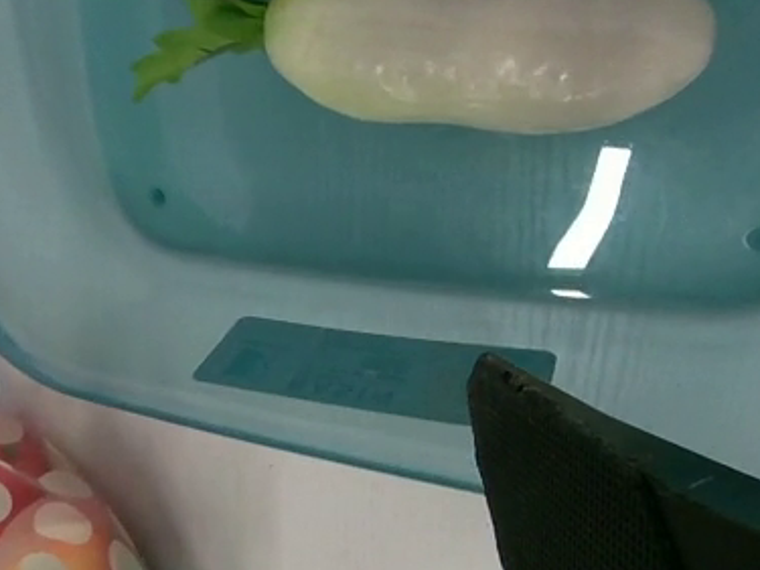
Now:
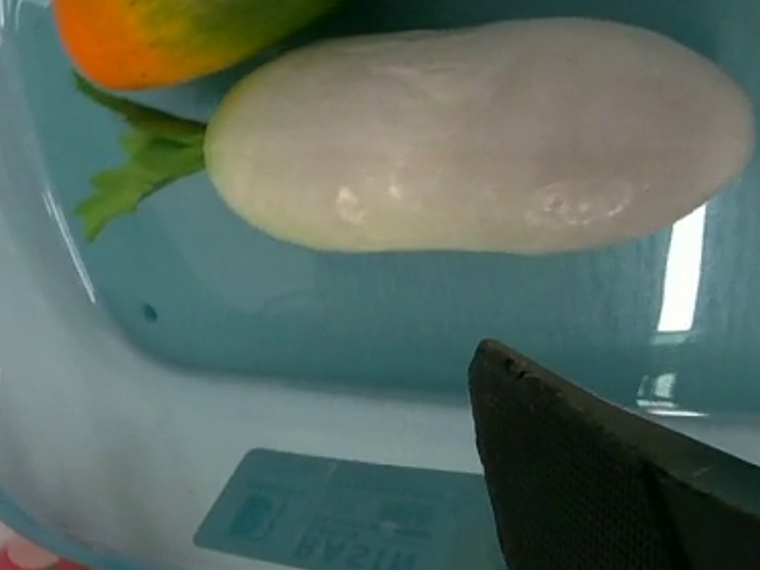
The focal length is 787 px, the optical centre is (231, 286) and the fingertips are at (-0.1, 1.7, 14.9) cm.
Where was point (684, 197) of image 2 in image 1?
[659, 85]
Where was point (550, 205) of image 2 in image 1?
[557, 82]
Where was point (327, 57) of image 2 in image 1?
out of view
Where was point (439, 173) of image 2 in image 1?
[472, 49]
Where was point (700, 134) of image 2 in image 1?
[676, 37]
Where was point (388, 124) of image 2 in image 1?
[436, 3]
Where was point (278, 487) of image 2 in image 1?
[270, 344]
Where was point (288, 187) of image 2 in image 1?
[341, 50]
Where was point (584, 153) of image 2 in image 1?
[588, 42]
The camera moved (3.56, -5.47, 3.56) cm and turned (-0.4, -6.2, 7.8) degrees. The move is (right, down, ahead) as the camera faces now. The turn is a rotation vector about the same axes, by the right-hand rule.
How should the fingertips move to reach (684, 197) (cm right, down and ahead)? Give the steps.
Same point in image 1: (659, 85)
Lens distortion: small
With the camera's turn undone = (659, 85) rotated by (0.4, 6.2, -7.8) degrees = (743, -1)
Disparity in y = -1 - 197 = -198 px
Pixels from centre = -1 - 286 = -287 px
Depth = (focal length * move down - pixels from centre * move ahead) / disparity = (787 * (-5.47) - (-287) * 3.56) / (-198) = (-4304.89 - (-1021.72)) / (-198) = -3283.17 / (-198) = 16.6 cm
Right of the camera ≈ 9.7 cm
Down from the camera ≈ -1.8 cm
Offset = (right, down, depth) - fingertips = (9.7, -1.8, 16.6) - (-0.1, 1.7, 14.9) = (9.8, -3.5, 1.7) cm
Between the fingers? no
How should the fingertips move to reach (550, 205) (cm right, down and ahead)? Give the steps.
Same point in image 1: (557, 82)
Lens distortion: small
With the camera's turn undone = (557, 82) rotated by (0.4, 6.2, -7.8) degrees = (629, 15)
Disparity in y = 15 - 205 = -190 px
Pixels from centre = 15 - 286 = -271 px
Depth = (focal length * move down - pixels from centre * move ahead) / disparity = (787 * (-5.47) - (-271) * 3.56) / (-190) = (-4304.89 - (-964.76)) / (-190) = -3340.13 / (-190) = 17.6 cm
Right of the camera = (x - centre x) * depth / focal length = (550 - 231) * 17.6 / 787 = 7.1 cm
Down from the camera = (y - centre y) * depth / focal length = (205 - 286) * 17.6 / 787 = -1.8 cm
Offset = (right, down, depth) - fingertips = (7.1, -1.8, 17.6) - (-0.1, 1.7, 14.9) = (7.2, -3.5, 2.7) cm
Between the fingers? no
